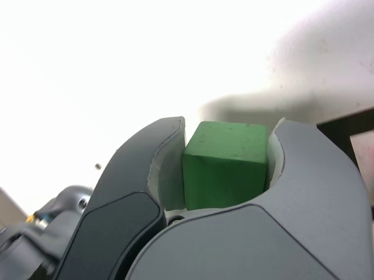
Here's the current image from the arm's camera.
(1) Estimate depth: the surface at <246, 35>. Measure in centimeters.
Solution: 15.9 cm from the camera.
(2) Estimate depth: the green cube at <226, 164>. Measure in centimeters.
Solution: 10.5 cm from the camera.
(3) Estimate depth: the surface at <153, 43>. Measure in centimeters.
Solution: 18.1 cm from the camera.
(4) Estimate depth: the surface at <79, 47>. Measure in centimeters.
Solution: 20.5 cm from the camera.
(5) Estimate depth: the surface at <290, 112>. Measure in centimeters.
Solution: 17.5 cm from the camera.
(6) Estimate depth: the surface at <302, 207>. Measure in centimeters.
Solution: 6.0 cm from the camera.
